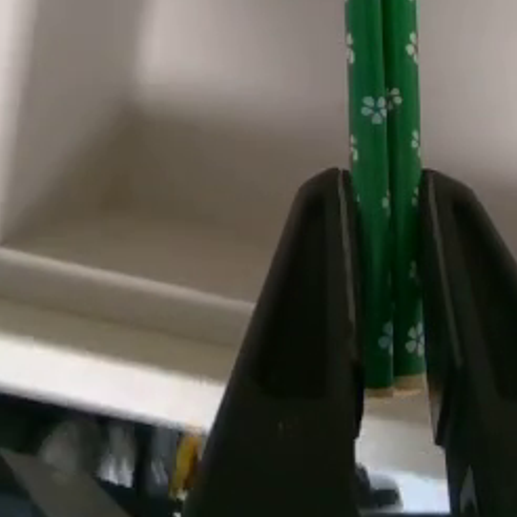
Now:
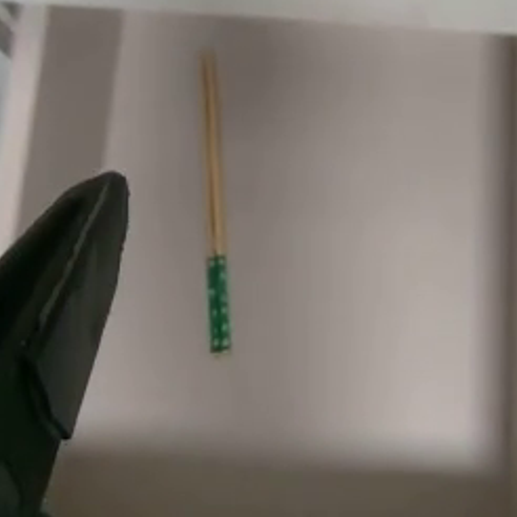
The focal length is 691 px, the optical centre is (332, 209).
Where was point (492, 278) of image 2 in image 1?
out of view
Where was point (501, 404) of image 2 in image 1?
out of view
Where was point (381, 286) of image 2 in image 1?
out of view
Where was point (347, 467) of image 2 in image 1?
[499, 183]
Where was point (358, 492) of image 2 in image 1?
[507, 216]
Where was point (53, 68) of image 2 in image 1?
out of view
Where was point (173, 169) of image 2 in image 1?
out of view
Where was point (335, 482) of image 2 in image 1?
[479, 198]
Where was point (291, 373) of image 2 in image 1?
[444, 50]
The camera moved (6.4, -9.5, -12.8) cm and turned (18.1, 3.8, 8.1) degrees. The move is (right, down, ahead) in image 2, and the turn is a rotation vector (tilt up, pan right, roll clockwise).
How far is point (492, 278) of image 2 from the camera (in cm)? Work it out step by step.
In image 1: out of view, so can't triangulate
Depth by eye ≈ 53.7 cm
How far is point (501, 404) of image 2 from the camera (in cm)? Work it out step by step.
In image 1: out of view, so can't triangulate
Depth by eye ≈ 52.0 cm
